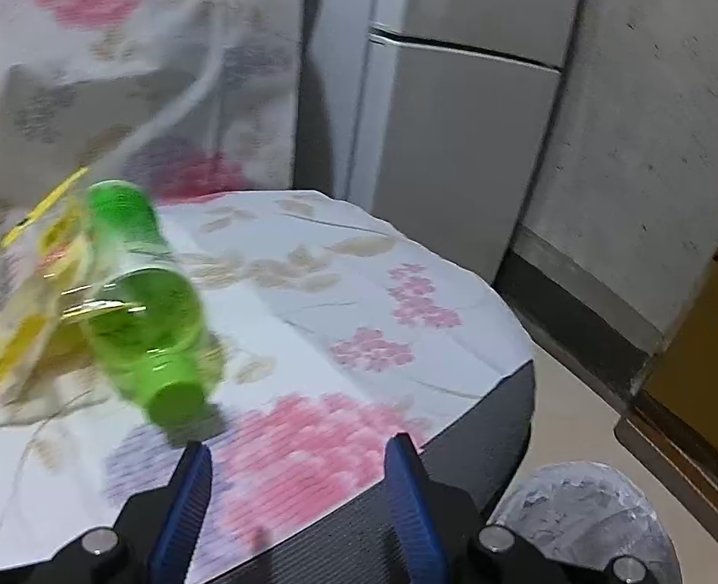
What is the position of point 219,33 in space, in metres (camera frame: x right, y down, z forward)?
(-0.119, -0.243, 0.372)

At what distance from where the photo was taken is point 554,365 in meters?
1.027

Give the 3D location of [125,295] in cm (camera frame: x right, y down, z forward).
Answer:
(-11.0, 0.0, 20.2)

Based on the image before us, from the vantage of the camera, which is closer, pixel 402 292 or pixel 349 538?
pixel 349 538

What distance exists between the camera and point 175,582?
0.071m

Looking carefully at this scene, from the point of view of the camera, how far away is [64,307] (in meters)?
0.185

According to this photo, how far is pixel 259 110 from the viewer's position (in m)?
0.439

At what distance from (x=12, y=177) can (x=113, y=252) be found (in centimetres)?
20.9

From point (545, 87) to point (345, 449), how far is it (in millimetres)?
815

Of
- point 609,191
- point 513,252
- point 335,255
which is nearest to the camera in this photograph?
point 335,255

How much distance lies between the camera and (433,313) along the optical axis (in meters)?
0.306

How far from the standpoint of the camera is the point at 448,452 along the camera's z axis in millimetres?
225

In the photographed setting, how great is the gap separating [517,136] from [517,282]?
17.50 inches

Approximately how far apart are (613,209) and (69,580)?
1066mm

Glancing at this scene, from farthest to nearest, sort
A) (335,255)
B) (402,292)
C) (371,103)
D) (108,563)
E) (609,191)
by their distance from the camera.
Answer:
(609,191)
(371,103)
(335,255)
(402,292)
(108,563)

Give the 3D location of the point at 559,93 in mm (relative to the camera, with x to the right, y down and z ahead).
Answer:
(451, -442, 900)

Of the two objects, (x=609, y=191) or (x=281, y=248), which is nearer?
(x=281, y=248)

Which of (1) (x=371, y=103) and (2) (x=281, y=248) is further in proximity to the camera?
(1) (x=371, y=103)

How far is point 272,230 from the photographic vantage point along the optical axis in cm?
38.1

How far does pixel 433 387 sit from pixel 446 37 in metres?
0.479

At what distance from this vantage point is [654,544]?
395 mm

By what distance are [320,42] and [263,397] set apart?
1.736ft

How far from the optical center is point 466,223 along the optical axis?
0.836 m
